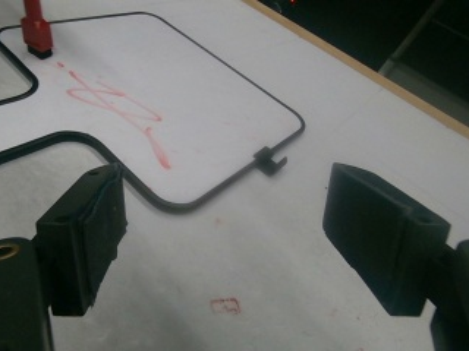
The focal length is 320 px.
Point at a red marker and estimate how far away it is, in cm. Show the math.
Position in the image: (35, 25)
Edges: (22, 32), (48, 26)
Size in pixels = √((48 − 22)² + (32 − 26)²) = 27 px
Actual size ≈ 1.8 cm
Distance = focal length × actual size / size in pixels = 320 × 1.8 / 27 = 21.3 cm
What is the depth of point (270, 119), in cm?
25.1
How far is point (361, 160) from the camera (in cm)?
25.5
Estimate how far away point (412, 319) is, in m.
0.167
